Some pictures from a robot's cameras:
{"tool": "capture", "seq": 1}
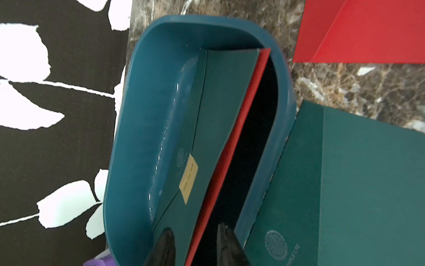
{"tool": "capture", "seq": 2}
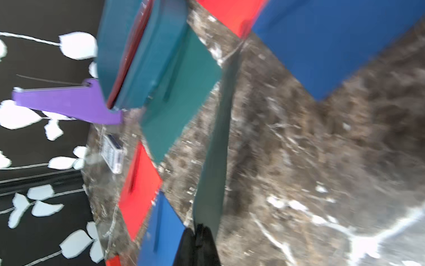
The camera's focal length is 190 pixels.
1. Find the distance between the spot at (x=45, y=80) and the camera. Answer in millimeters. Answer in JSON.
{"result_mm": 489}
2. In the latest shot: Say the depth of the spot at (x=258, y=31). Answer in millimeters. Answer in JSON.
{"result_mm": 212}
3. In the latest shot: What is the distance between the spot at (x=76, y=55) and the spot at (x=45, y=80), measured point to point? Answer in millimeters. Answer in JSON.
{"result_mm": 110}
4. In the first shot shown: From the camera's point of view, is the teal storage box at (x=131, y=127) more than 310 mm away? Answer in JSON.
{"result": false}
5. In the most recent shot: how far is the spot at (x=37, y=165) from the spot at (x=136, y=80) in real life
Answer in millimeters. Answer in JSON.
{"result_mm": 673}
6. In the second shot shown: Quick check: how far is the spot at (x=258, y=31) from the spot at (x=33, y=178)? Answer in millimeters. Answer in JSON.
{"result_mm": 925}
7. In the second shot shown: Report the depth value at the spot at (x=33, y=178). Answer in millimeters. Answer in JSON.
{"result_mm": 680}
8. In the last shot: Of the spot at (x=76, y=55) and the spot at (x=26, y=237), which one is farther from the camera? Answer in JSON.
{"result": "spot at (x=26, y=237)"}
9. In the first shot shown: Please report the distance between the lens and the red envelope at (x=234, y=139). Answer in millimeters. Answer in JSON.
{"result_mm": 115}
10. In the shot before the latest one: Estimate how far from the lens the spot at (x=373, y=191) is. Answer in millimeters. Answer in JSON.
{"result_mm": 135}
